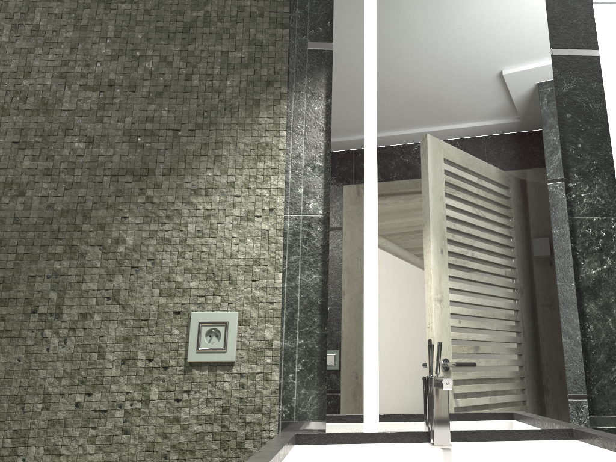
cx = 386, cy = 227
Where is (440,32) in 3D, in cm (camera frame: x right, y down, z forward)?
(17, -60, 163)

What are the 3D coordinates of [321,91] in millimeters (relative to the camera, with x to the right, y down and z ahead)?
(-199, -414, 1609)

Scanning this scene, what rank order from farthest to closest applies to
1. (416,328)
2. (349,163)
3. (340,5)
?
1. (340,5)
2. (349,163)
3. (416,328)

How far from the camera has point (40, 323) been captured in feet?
4.53

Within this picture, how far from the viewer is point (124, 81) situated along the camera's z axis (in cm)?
158

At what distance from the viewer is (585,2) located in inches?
69.0

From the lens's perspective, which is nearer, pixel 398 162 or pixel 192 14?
pixel 398 162

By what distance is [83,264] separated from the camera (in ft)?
4.68

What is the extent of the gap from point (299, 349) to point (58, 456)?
2.09ft

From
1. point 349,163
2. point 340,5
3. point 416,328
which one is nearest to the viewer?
point 416,328

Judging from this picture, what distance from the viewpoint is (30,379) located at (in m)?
1.34

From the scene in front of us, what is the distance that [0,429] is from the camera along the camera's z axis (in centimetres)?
131

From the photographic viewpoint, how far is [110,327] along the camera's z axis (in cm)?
139

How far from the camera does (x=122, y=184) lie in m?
1.49

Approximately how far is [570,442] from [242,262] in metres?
0.97

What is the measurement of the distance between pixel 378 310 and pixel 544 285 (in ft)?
1.51

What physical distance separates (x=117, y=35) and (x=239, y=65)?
385 mm

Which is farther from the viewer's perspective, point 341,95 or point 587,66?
point 587,66

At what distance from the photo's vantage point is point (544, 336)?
4.62ft

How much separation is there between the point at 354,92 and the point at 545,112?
58 centimetres

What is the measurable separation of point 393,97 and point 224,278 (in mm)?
713

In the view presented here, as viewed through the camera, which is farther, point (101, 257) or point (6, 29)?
point (6, 29)

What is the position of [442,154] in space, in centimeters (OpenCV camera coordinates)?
(16, -21, 153)
